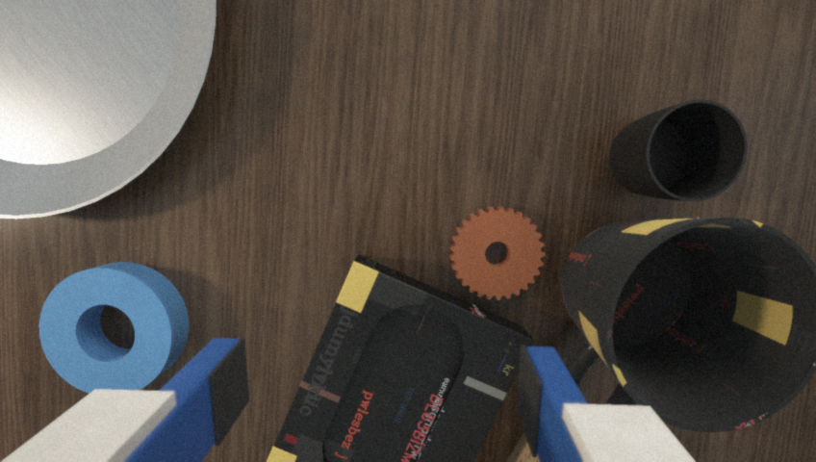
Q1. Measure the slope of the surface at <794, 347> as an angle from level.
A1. 85 deg

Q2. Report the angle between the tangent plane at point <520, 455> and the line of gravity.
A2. 0 deg

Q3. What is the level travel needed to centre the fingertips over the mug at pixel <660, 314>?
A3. 0.131 m

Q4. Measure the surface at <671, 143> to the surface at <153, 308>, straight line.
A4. 0.294 m

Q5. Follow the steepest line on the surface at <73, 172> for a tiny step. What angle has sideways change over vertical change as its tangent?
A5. 54 deg

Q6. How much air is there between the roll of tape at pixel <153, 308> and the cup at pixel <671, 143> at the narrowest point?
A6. 0.252 m

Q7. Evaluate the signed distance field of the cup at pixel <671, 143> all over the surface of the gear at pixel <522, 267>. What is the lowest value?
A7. 0.051 m

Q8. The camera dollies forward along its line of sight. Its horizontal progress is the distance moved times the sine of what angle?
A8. 6 deg

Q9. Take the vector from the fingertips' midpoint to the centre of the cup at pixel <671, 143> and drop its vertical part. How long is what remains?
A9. 0.159 m

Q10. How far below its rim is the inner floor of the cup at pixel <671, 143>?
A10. 0.040 m

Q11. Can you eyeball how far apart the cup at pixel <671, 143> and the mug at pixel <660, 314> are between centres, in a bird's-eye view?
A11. 0.072 m

